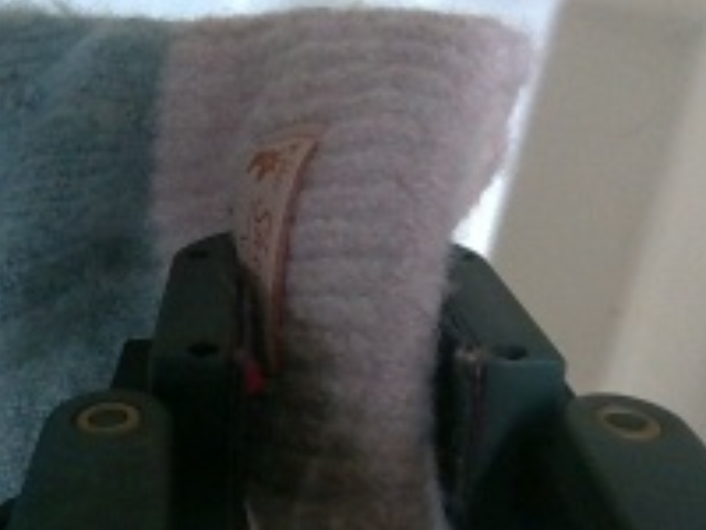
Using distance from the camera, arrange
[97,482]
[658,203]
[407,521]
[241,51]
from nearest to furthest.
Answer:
[97,482]
[407,521]
[241,51]
[658,203]

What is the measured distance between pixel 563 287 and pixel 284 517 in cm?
9.6

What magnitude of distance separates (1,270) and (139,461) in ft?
0.23

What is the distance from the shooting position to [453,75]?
3.82 inches

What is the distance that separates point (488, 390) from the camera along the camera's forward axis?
3.05 inches

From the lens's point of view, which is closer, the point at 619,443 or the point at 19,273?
the point at 619,443

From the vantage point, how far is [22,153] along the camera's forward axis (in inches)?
4.73

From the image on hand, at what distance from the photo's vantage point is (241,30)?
0.12 m

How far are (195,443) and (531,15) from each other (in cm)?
12.5

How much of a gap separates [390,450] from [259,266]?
27mm

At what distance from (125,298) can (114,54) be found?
0.135 feet

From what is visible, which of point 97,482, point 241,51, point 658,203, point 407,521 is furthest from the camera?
point 658,203

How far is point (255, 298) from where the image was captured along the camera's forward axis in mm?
94

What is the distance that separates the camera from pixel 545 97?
164mm

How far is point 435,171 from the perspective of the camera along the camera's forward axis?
0.09 meters

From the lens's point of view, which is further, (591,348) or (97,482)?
(591,348)

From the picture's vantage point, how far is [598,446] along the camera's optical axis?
0.07 m

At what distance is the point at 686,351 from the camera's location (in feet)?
0.53

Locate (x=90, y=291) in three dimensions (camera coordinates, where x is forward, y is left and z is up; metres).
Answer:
(0.122, 0.044, -0.004)

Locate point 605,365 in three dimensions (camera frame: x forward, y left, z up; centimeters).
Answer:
(16.3, -5.0, -2.0)

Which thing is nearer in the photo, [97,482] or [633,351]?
[97,482]

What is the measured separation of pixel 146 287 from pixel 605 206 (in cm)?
9.5

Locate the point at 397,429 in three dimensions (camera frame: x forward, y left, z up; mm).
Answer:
(84, -5, -18)
